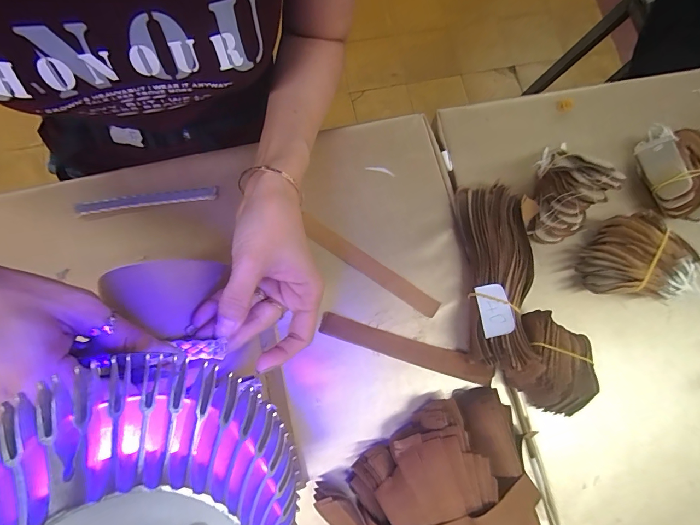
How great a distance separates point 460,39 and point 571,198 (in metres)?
1.176

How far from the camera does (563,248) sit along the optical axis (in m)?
0.398

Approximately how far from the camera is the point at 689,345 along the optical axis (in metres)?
0.369

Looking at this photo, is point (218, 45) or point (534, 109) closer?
point (218, 45)

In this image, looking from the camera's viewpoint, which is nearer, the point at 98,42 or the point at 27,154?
the point at 98,42

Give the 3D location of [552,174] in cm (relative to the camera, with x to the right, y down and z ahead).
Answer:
(20.1, -8.7, 36.1)

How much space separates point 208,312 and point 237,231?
62 millimetres

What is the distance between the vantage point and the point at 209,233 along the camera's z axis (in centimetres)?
37.3

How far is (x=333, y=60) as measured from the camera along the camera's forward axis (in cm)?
34.9

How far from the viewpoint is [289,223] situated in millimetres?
258

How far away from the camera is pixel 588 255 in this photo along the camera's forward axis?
370 millimetres

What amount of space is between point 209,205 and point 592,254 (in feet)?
1.296

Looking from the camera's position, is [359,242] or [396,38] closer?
[359,242]

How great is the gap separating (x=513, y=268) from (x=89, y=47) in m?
0.360

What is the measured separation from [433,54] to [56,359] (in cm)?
139.2

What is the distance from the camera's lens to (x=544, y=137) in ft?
1.374

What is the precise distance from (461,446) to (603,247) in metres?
0.239

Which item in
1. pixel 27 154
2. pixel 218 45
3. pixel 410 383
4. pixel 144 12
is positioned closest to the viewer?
pixel 144 12

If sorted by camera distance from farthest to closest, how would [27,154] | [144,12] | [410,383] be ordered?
[27,154]
[410,383]
[144,12]

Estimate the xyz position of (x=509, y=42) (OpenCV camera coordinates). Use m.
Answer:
(0.531, -0.731, 1.209)

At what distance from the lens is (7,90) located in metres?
0.228

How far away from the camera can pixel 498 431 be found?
0.303 meters

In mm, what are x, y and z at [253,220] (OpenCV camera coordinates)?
(-66, -29, 249)
